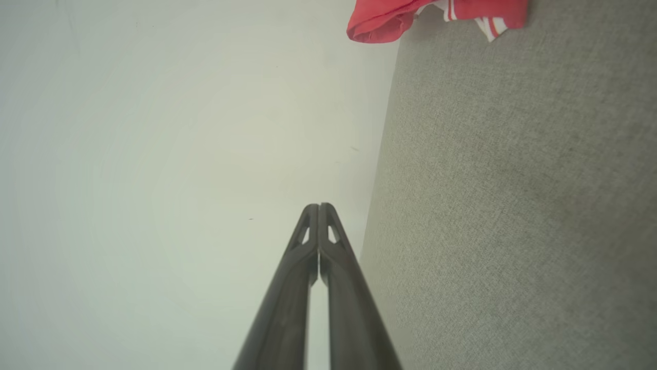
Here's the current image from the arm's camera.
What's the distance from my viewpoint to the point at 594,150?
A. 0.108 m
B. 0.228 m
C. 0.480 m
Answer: A.
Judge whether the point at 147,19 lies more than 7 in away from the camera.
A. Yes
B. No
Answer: A.
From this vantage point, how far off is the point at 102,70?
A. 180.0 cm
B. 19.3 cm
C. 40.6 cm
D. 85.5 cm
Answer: C.
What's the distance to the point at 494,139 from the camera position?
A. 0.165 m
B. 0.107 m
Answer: A.
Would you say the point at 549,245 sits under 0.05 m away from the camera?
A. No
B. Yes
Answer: A.
